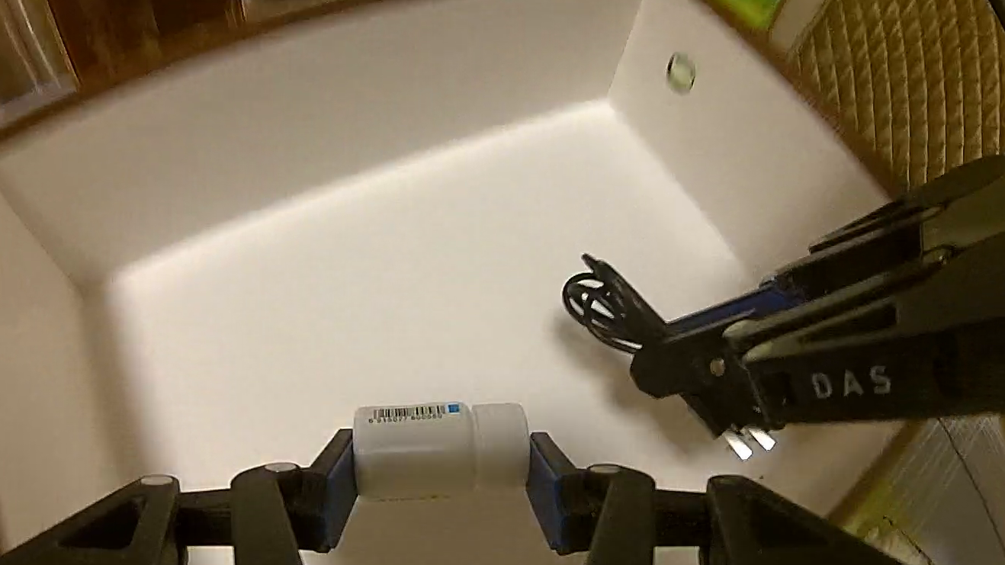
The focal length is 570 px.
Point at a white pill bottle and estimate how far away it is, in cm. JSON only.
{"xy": [439, 451], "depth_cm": 13.2}
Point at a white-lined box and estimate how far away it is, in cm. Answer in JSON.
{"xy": [319, 202], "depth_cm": 27.6}
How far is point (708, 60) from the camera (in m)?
0.228
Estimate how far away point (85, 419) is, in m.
0.211
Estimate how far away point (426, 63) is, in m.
0.257
